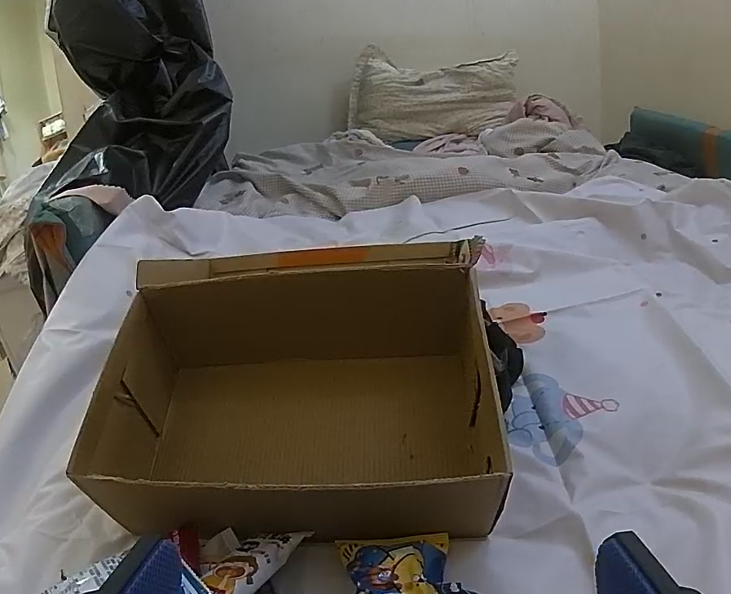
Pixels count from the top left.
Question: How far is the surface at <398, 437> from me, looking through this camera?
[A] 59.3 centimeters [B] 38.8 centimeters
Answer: B

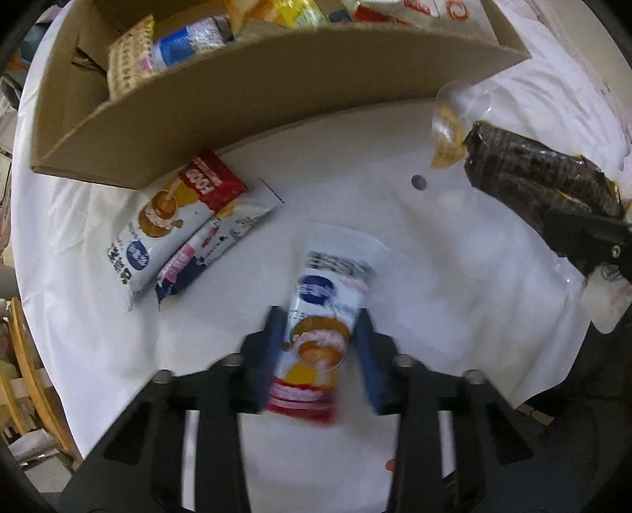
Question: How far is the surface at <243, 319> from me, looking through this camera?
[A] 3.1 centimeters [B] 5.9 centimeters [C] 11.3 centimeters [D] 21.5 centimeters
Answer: C

